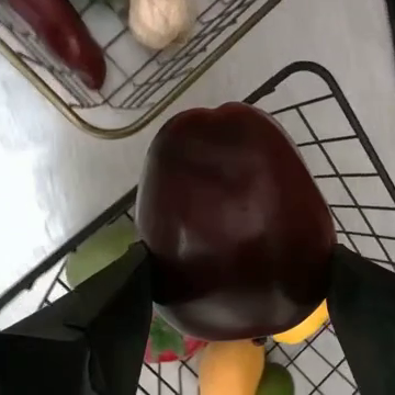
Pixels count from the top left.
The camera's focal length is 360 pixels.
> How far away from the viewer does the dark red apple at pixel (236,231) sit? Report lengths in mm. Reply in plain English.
The dark red apple at pixel (236,231) lies at roughly 89 millimeters from the camera.
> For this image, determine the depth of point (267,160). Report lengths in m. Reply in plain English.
The estimated depth of point (267,160) from the camera is 0.094 meters.
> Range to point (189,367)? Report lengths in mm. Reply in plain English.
Point (189,367) has a depth from the camera of 316 millimeters.
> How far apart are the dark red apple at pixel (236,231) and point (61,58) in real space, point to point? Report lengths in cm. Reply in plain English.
Between the dark red apple at pixel (236,231) and point (61,58), the distance is 21.5 centimeters.
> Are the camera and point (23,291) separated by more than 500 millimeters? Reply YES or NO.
NO
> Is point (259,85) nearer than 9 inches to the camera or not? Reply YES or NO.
NO
